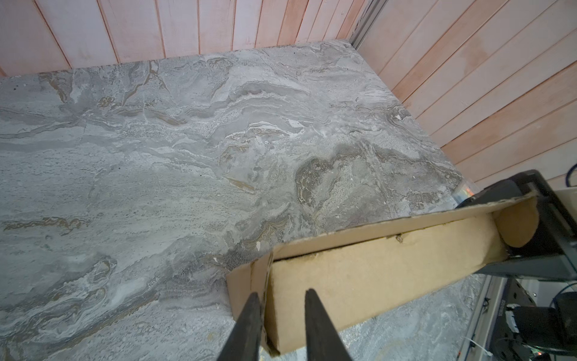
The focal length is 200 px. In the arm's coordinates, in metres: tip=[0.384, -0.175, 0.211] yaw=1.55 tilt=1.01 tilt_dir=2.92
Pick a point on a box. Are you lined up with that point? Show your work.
Box: pixel (369, 267)
Going straight down, the gripper lands at: (263, 304)
Offset right in the image ≈ 0.081 m
Offset up in the image ≈ 0.024 m
Image right, in the arm's axes = (cos(yaw), sin(yaw)) = (cos(1.55), sin(1.55)) = (0.021, 1.000)
Image up, in the arm's axes = (-sin(yaw), cos(yaw)) = (-1.000, 0.021)
Move = offset right × image right + offset up × image up = 0.081 × (0.021, 1.000) + 0.024 × (-1.000, 0.021) = (-0.022, 0.082) m
Target = tip + move = (0.384, -0.175) + (-0.022, 0.082) = (0.362, -0.093) m
Distance to move = √((-0.022)² + 0.082²) = 0.085 m
Lined up (within 0.02 m)? 0.085 ≥ 0.02, so no
